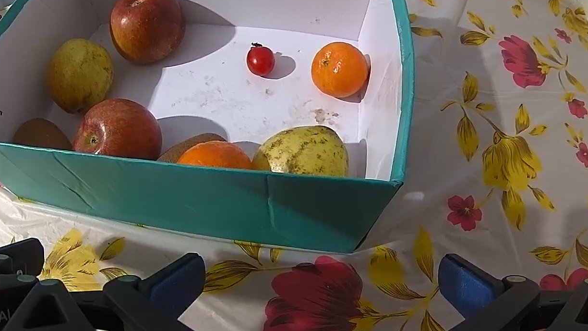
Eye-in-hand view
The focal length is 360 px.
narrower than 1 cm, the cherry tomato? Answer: nope
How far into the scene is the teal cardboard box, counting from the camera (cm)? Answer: 15.8 cm
